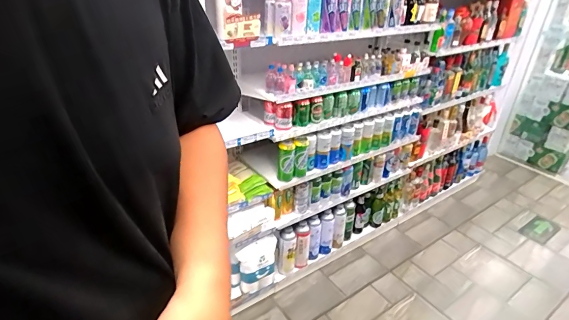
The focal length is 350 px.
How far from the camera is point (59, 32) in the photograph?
194mm

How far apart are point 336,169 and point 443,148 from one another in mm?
865

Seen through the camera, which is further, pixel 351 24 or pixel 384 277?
pixel 384 277

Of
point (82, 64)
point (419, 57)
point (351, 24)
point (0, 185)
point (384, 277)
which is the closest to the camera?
point (0, 185)

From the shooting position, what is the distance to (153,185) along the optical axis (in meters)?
0.274

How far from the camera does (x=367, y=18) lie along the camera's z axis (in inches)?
54.17

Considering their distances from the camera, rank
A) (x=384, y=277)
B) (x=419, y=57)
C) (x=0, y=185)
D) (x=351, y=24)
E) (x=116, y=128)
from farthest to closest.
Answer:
(x=384, y=277)
(x=419, y=57)
(x=351, y=24)
(x=116, y=128)
(x=0, y=185)

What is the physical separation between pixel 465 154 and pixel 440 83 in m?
0.748

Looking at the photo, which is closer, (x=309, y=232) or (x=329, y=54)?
(x=329, y=54)

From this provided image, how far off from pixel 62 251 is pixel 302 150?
3.964 feet

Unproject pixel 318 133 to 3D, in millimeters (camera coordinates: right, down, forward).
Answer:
(141, -111, 1464)

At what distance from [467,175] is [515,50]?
866 millimetres

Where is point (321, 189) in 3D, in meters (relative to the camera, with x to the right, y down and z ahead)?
(0.165, 0.130, 1.576)

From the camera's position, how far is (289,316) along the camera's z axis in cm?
155.4

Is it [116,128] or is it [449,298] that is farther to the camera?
[449,298]

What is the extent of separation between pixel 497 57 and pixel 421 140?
0.761 meters

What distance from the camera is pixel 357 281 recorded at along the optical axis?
5.907ft

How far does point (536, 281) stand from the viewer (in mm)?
1836

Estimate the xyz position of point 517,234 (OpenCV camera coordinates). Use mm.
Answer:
(1402, 446, 2101)

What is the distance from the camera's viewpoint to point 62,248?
8.70 inches

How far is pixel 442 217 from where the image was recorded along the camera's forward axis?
7.474ft

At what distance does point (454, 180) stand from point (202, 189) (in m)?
2.426

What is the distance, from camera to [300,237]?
1615 millimetres
